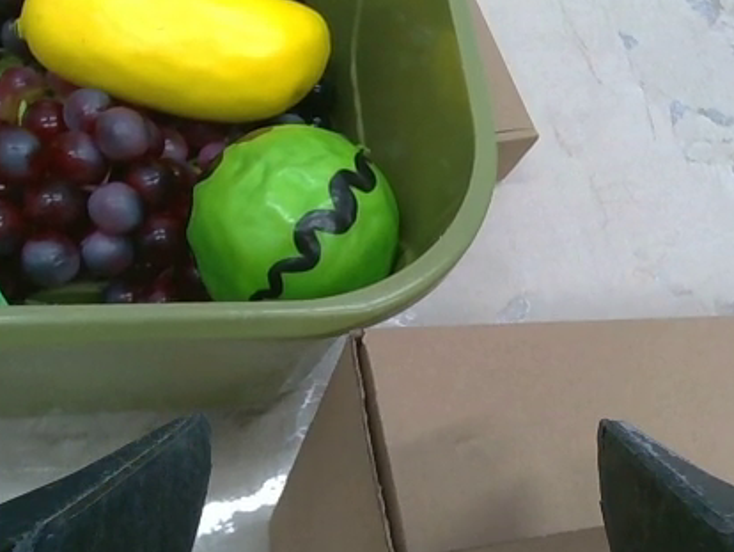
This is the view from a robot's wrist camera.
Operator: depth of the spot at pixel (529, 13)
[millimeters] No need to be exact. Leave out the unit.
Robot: 524
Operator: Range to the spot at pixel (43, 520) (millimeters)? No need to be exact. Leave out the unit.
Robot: 91
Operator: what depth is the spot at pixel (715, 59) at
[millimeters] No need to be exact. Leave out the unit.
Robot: 565
